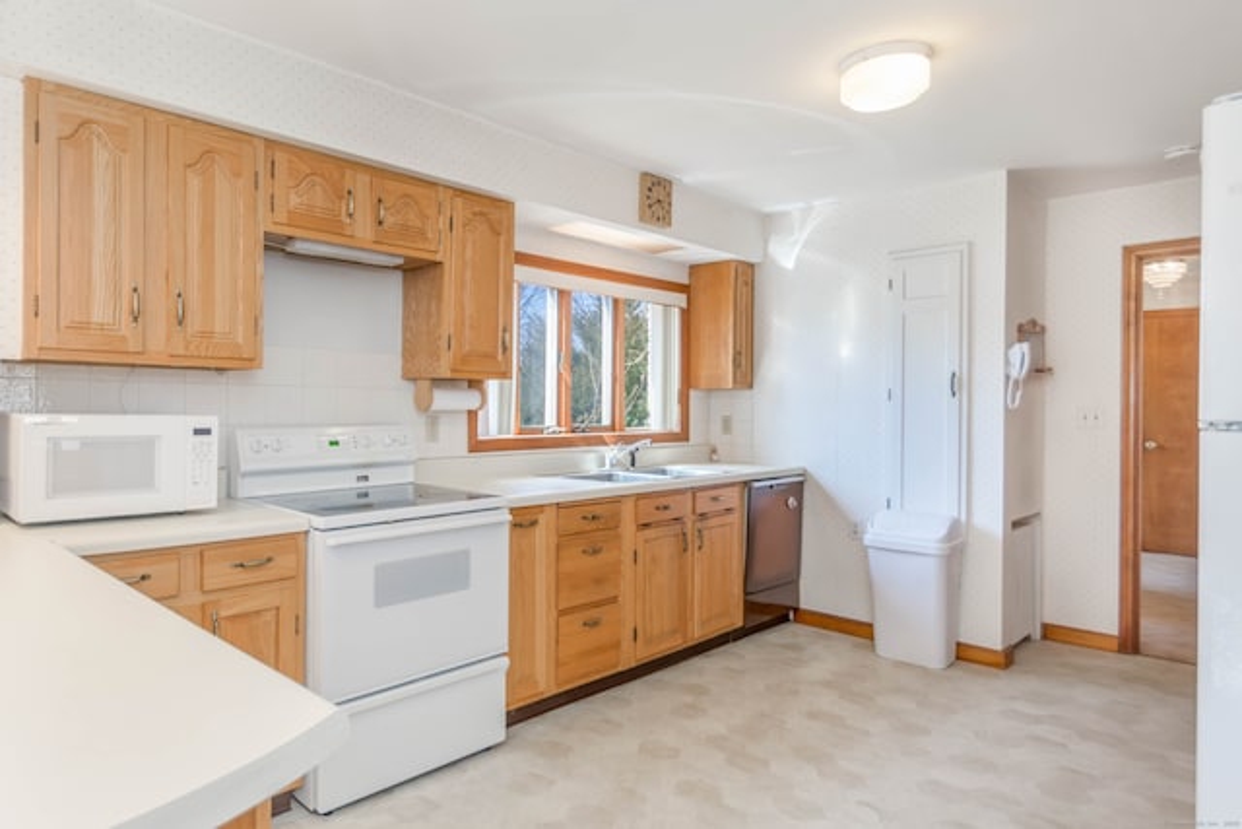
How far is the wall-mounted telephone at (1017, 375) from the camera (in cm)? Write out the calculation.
Edge pixels: (1018, 341), (1017, 408)
Actual span parallel to the image plane ≈ 31.9 cm
Span in pixels = √((1018 - 1017)² + (408 - 341)²) = 67 px
Focal length ≈ 760 px
Depth = focal length · actual span / span in pixels = 760 · 31.9 / 67 = 361.9 cm
